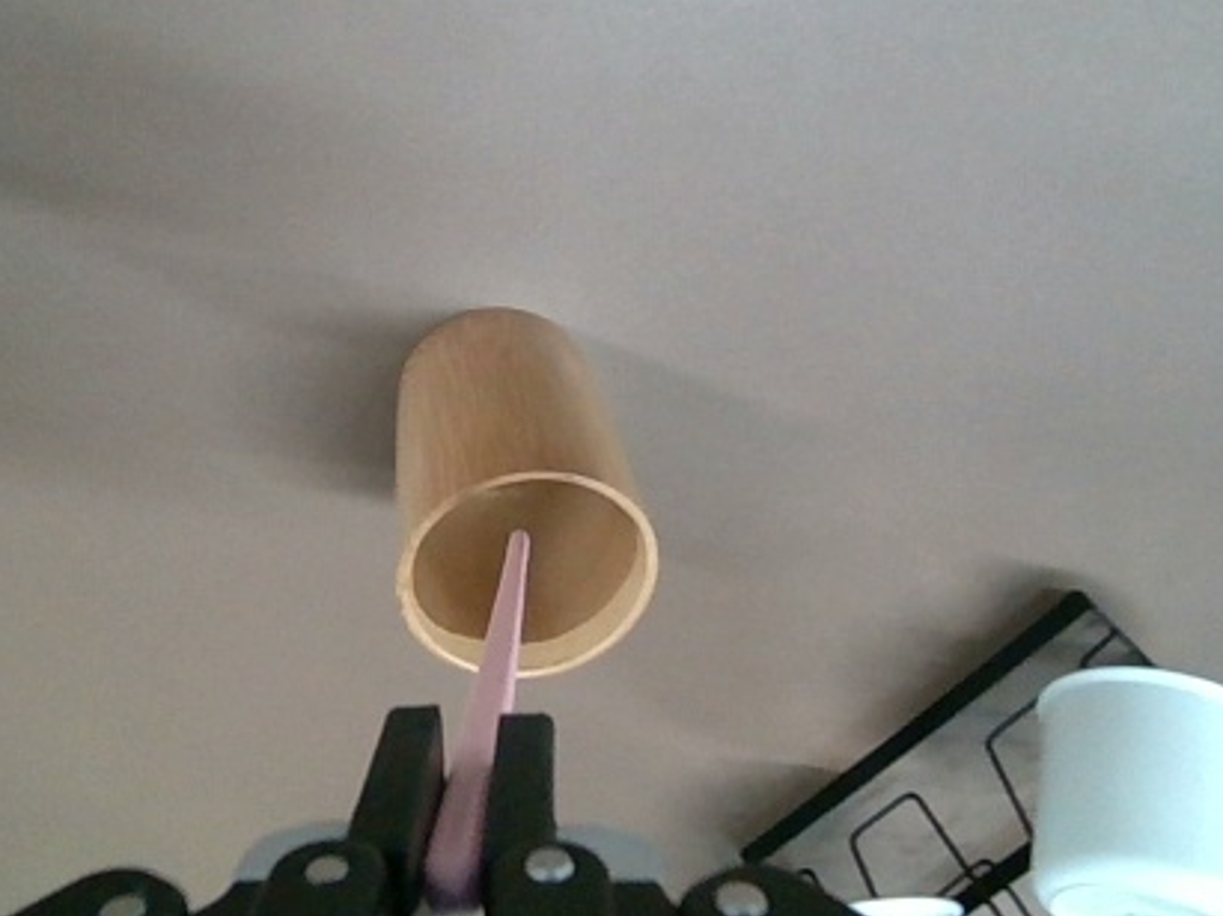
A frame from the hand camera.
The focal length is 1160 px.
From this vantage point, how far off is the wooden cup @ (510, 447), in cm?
around 36 cm
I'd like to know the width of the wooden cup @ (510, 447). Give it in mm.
around 79 mm
